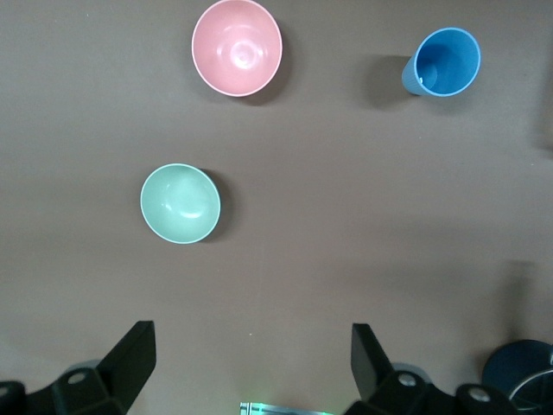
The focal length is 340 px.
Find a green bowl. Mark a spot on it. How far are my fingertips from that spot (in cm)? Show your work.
Where the fingertips would meet: at (256, 330), depth ≈ 16.4 cm
Green bowl: at (179, 196), depth ≈ 59.8 cm
Forward = object depth - fingertip depth = 59.8 - 16.4 = 43.4 cm
Right of the fingertips ≈ -16.7 cm
Down from the fingertips ≈ -8.2 cm
Distance = sqrt(forward^2 + right^2 + down^2) = sqrt(43.4^2 + (-16.7)^2 + (-8.2)^2) = 47.2 cm
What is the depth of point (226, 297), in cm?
64.2
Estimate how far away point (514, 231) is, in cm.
57.3
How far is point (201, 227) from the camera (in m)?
0.59
